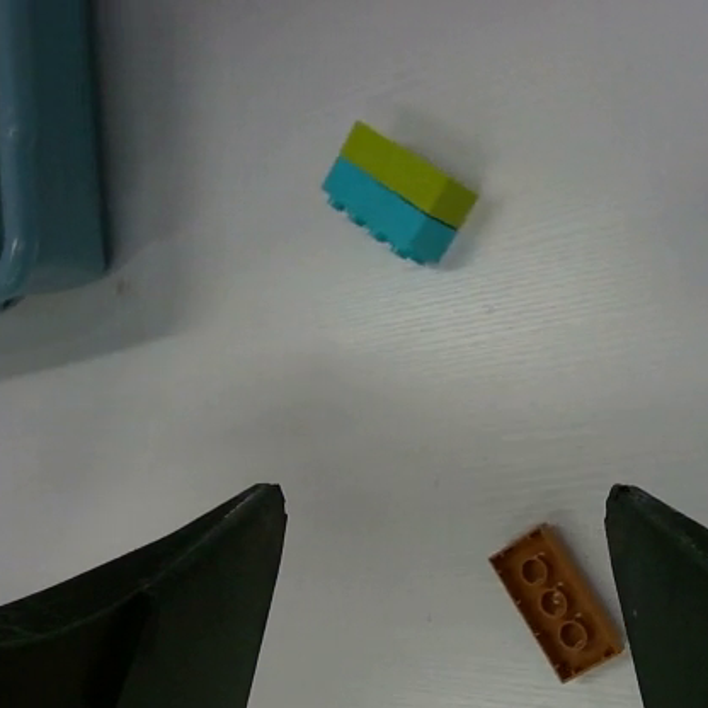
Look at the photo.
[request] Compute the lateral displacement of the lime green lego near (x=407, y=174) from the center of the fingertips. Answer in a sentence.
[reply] To line the gripper up with the lime green lego near (x=407, y=174), it needs to move 1.7 centimetres left.
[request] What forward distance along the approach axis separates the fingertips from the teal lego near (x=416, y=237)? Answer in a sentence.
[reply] In the gripper's forward direction, the gap from the tips to the teal lego near (x=416, y=237) measures 18.1 centimetres.
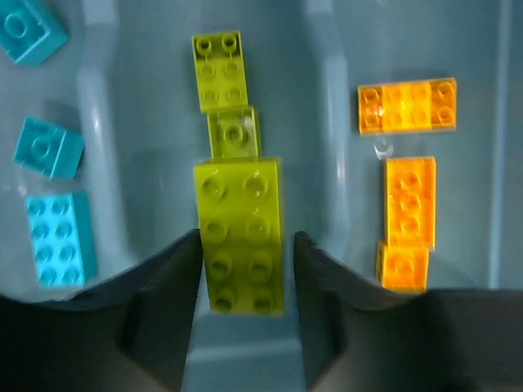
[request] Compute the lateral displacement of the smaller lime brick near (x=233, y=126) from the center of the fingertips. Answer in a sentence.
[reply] To line the gripper up with the smaller lime brick near (x=233, y=126), it needs to move 1.1 centimetres left.
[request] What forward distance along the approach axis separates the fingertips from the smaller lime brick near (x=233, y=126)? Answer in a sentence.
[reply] In the gripper's forward direction, the gap from the tips to the smaller lime brick near (x=233, y=126) measures 8.5 centimetres.
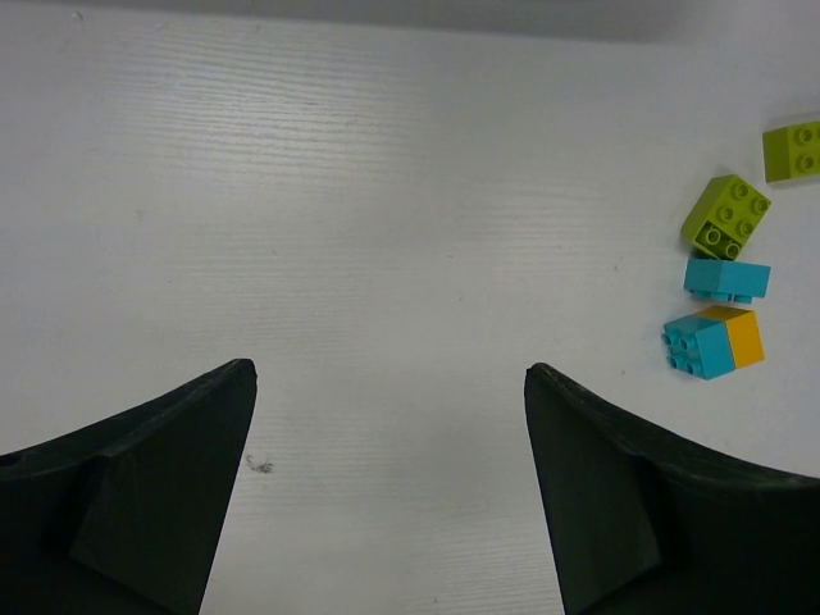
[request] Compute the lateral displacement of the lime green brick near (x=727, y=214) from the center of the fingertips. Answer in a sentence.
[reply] To line the gripper up with the lime green brick near (x=727, y=214), it needs to move 19.7 centimetres right.
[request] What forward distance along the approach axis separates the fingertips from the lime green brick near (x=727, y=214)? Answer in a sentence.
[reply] In the gripper's forward direction, the gap from the tips to the lime green brick near (x=727, y=214) measures 15.4 centimetres.
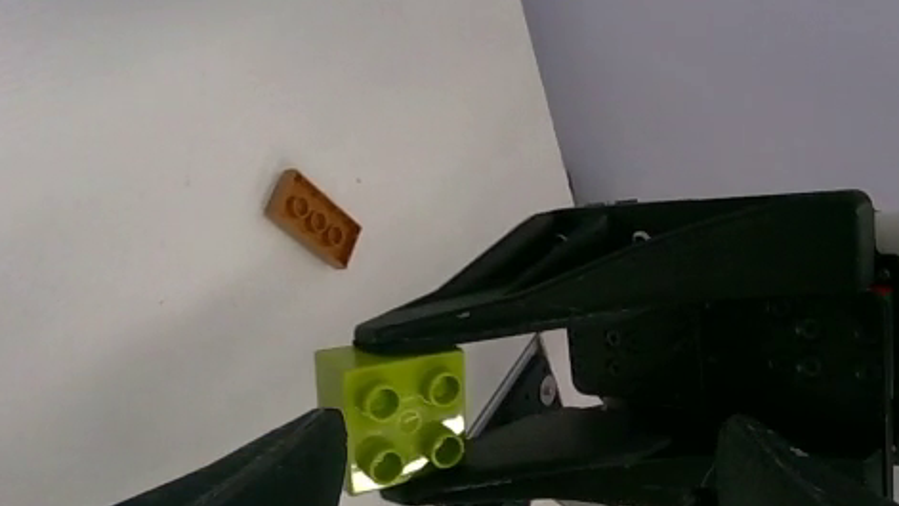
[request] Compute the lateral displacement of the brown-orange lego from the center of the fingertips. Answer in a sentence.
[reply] To line the gripper up with the brown-orange lego, it needs to move 14.4 centimetres left.
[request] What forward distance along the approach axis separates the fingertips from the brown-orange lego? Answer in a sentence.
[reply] In the gripper's forward direction, the gap from the tips to the brown-orange lego measures 25.6 centimetres.
